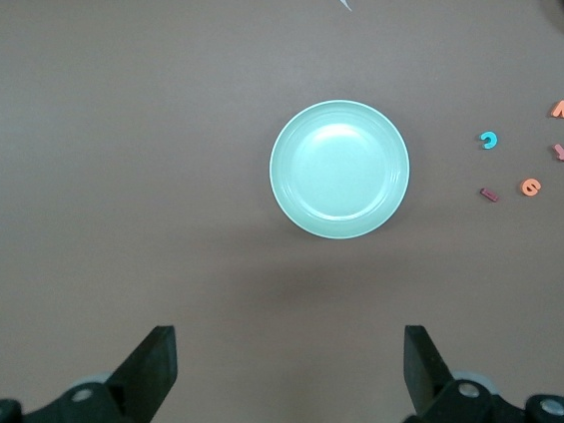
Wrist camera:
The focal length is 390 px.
[request] I need the approach-axis distance from the fingertips to the green plate at (339,164). I need it in cm.
[reply] approximately 40.8 centimeters
[request] Sideways move to line up with the green plate at (339,164), please. I need it in cm.
[reply] 4.5 centimeters to the right
[request] How big a vertical shift, in the gripper's frame, aims the gripper at the green plate at (339,164)? I need it in cm.
[reply] 6.1 centimeters up
